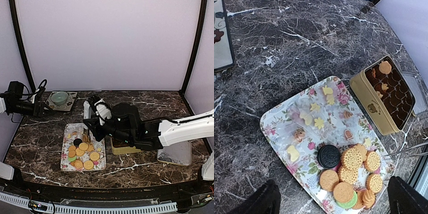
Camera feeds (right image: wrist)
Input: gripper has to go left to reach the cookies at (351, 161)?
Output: No
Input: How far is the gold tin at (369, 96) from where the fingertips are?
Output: 305 millimetres
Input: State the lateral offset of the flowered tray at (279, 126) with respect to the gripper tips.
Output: Left: 93 millimetres
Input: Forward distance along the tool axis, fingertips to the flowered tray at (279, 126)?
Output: 164 millimetres
